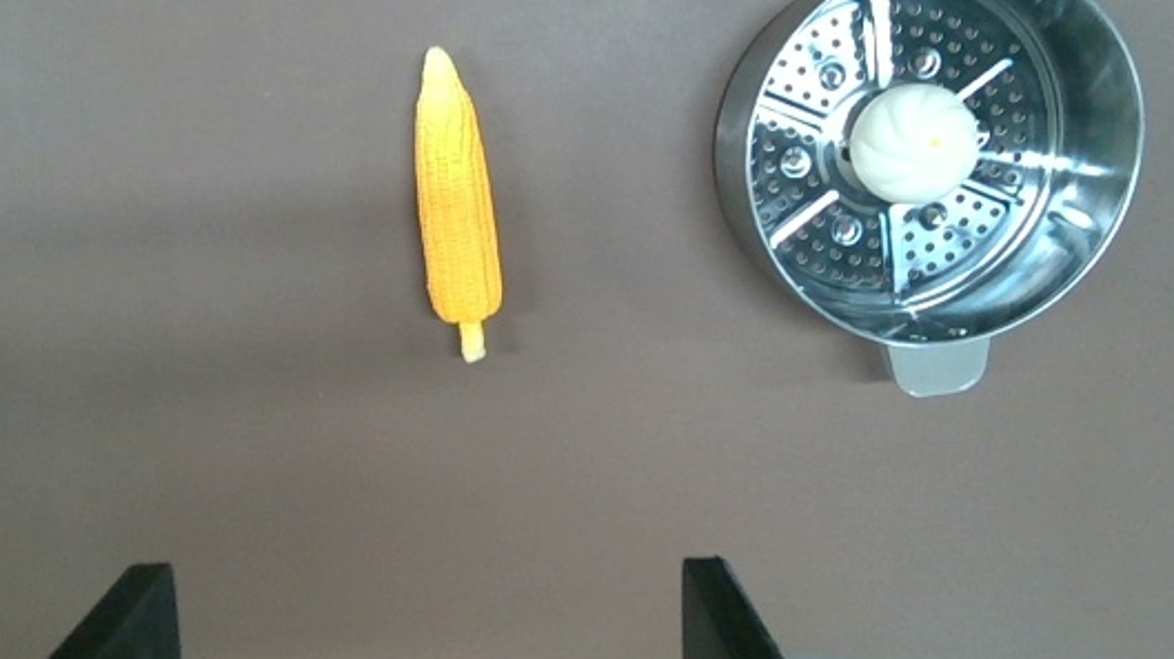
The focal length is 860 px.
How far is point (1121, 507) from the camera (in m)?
0.63
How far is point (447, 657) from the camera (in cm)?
65.5
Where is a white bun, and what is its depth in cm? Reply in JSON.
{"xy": [908, 143], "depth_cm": 53.7}
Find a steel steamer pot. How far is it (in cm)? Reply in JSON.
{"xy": [1081, 149], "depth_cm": 55.1}
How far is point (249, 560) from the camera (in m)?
0.64
